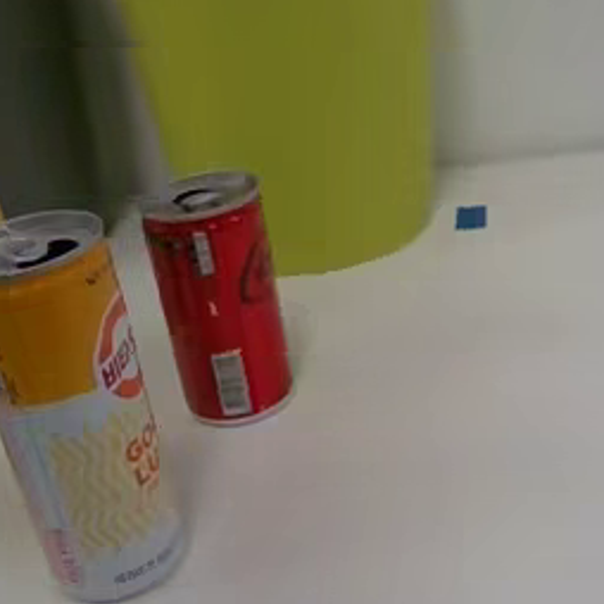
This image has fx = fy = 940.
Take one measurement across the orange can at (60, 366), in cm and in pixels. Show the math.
Actual span ≈ 14.0 cm
Endpoints: (12, 221), (137, 595)
Span in the image = √((137 - 12)² + (595 - 221)²) = 394 px
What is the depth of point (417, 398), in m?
0.42
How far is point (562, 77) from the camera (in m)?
0.65
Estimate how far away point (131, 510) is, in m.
0.32
